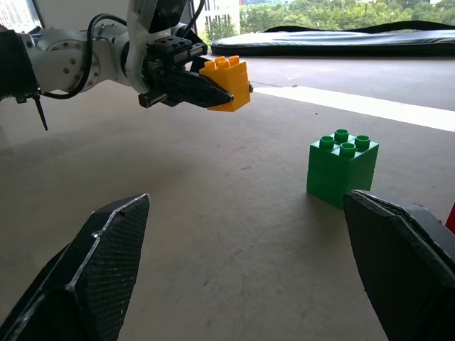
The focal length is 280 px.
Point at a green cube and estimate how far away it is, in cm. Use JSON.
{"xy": [340, 166], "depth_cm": 18.0}
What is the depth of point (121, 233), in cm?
7.7
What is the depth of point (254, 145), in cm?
27.0
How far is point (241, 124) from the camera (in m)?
0.319
